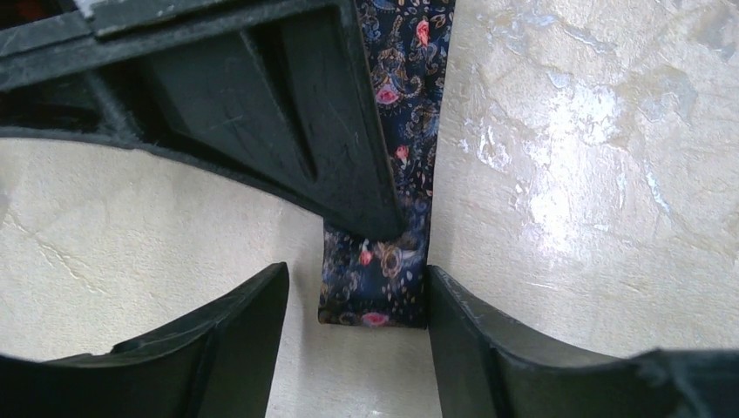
> I'd like the distance from the camera to the spot at 260,207. Give it in inches.
6.6 inches
> How far away from the viewer does the spot at 505,57 sit (inches)?
6.2 inches
> Depth-wise, the spot at 166,205 or the spot at 342,41: which comes first?
The spot at 342,41
> What is the distance between the camera and the spot at 554,165 (inches)?
6.0 inches
> What's the camera depth reading for the spot at 254,358 (inches)?
4.2 inches
